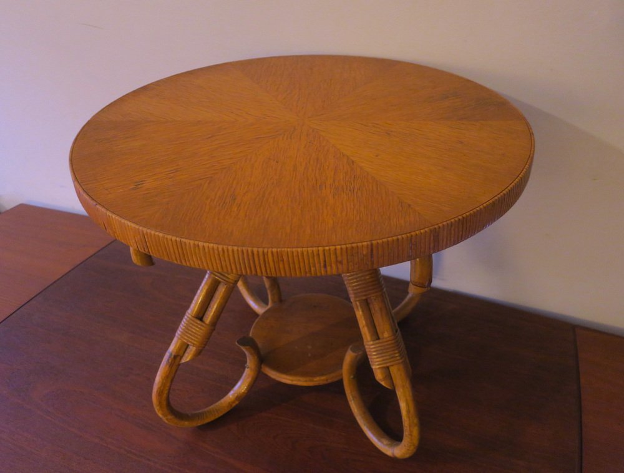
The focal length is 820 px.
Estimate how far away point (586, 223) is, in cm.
135.7
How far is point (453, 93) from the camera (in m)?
1.16
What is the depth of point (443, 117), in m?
1.09
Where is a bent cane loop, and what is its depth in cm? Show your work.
Pixel: (380, 361)
Edges: (363, 271), (397, 457)
Size in the image = √((397 − 363)² + (457 − 271)²) = 189 px
Physical size ≈ 25.7 cm
Depth = focal length × physical size ÷ size in the image = 820 × 25.7 ÷ 189 = 111.5 cm
